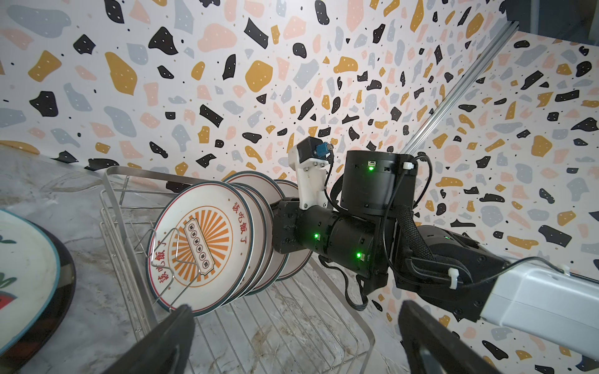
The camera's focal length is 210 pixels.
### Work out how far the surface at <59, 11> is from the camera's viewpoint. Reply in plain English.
The distance from the camera to the surface at <59, 11> is 31.1 centimetres.

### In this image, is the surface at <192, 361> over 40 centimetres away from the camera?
no

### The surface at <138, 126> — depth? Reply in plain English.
In camera coordinates, the surface at <138, 126> has a depth of 43.0 centimetres.

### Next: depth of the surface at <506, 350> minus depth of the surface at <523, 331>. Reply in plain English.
With the surface at <523, 331> set to zero depth, the surface at <506, 350> sits at 36.8 centimetres.

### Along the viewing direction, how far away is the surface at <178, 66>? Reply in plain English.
The estimated depth of the surface at <178, 66> from the camera is 40.5 centimetres.

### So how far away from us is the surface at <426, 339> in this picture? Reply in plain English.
The surface at <426, 339> lies at roughly 7.4 centimetres from the camera.

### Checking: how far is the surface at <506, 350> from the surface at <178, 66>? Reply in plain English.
From the surface at <506, 350> to the surface at <178, 66> it is 99.9 centimetres.

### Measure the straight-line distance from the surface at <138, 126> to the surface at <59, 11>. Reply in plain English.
The segment joining the surface at <138, 126> and the surface at <59, 11> has a length of 17.2 centimetres.

